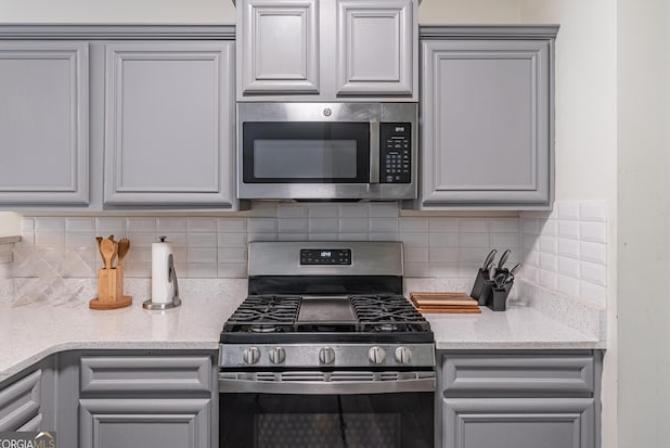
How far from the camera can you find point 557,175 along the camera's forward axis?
6.41 ft

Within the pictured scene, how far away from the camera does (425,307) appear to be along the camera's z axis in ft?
6.71

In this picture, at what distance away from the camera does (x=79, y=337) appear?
1.67m

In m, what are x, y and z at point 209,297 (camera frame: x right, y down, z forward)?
(-0.60, 0.35, 2.30)

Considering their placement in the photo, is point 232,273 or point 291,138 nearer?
point 291,138

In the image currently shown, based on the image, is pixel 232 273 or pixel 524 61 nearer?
pixel 524 61

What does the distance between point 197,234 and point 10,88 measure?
96 cm

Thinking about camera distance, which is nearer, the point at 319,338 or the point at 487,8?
the point at 319,338

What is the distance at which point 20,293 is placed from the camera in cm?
226

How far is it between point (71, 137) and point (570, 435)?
2175mm

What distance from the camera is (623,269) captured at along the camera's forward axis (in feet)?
5.13

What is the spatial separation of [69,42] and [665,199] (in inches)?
89.1

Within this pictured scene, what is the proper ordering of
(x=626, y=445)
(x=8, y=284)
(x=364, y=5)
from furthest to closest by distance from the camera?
(x=8, y=284) → (x=364, y=5) → (x=626, y=445)

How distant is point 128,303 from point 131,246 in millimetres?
286

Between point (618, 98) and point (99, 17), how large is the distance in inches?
88.8

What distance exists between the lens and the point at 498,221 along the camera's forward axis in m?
2.33

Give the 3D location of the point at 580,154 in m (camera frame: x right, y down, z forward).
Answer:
(0.90, -0.25, 1.77)

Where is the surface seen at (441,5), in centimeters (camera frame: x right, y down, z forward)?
(52, -106, 236)

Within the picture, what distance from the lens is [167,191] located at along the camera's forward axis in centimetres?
195

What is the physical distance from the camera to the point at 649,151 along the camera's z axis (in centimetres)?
156

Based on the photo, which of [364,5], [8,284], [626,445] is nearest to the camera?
[626,445]

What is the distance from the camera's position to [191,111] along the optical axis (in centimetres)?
194

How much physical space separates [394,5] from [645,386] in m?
1.62
